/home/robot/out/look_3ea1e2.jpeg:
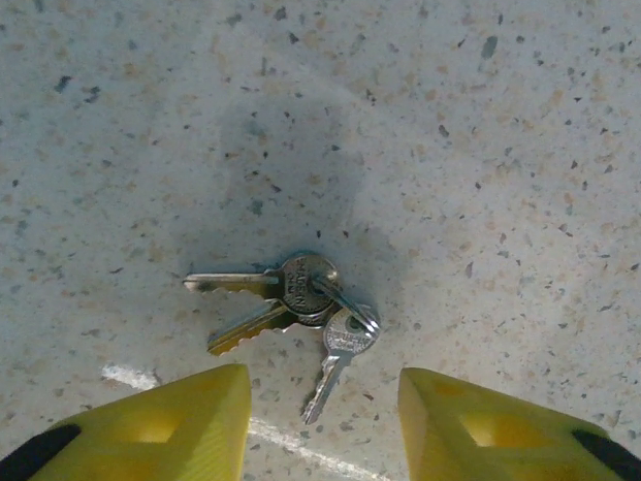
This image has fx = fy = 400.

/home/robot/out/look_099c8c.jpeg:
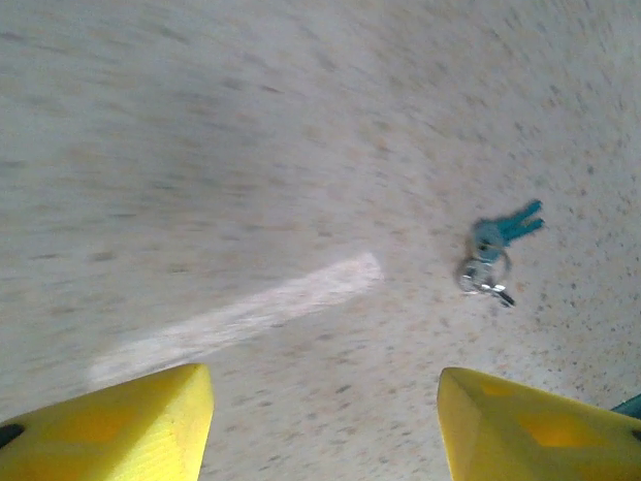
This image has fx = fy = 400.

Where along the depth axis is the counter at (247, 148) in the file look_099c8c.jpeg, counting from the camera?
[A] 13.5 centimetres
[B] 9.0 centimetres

[A] 13.5 centimetres

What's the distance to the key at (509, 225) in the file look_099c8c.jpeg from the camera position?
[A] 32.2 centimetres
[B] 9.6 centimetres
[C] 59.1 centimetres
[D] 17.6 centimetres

[D] 17.6 centimetres

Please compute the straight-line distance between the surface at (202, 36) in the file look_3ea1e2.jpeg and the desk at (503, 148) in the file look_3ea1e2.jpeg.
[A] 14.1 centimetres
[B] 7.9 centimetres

[B] 7.9 centimetres

